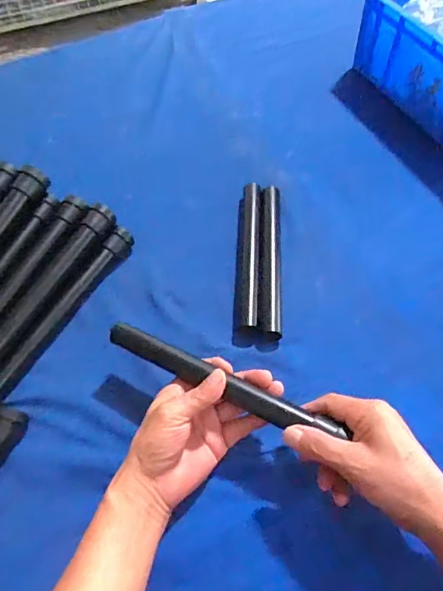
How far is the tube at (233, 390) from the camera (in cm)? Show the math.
Opposite edges: (111, 329), (352, 439)
Real span: about 24.5 cm
Span in the image = sqrt((352 - 111)^2 + (439 - 329)^2) = 265 px
Focal length: about 460 px
Depth = focal length * real span / span in the image = 460 * 24.5 / 265 = 42.5 cm
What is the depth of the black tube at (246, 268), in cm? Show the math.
Opposite edges: (249, 183), (244, 335)
Real span: about 18.9 cm
Span in the image = sqrt((249 - 244)^2 + (335 - 183)^2) = 152 px
Depth = focal length * real span / span in the image = 460 * 18.9 / 152 = 57.2 cm
